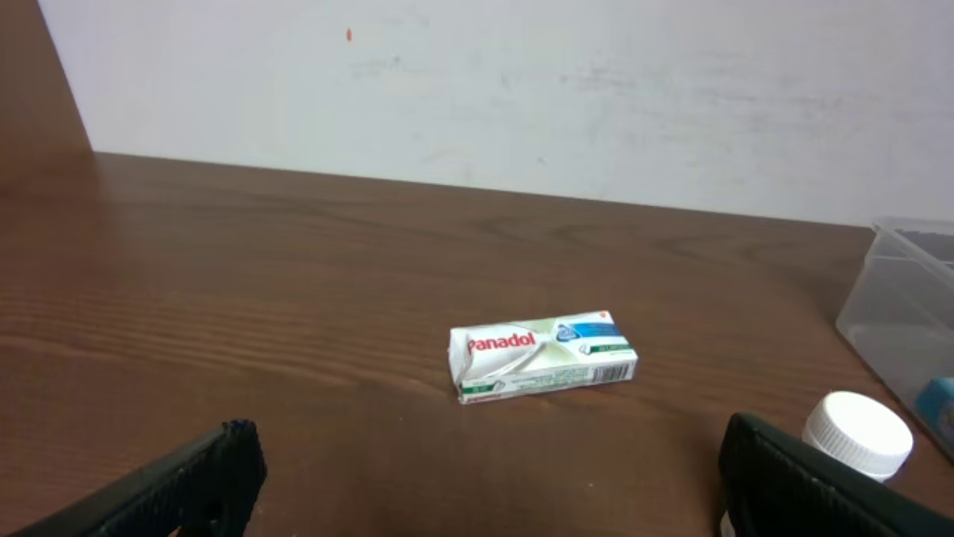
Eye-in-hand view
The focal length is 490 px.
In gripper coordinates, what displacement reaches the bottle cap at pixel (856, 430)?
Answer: 5.4 inches right, then 2.3 inches down, then 2.4 inches forward
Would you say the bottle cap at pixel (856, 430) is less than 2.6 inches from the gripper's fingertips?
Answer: no
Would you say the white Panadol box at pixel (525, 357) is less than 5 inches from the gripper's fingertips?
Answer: no
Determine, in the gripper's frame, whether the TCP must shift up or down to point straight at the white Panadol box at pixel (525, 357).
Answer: down
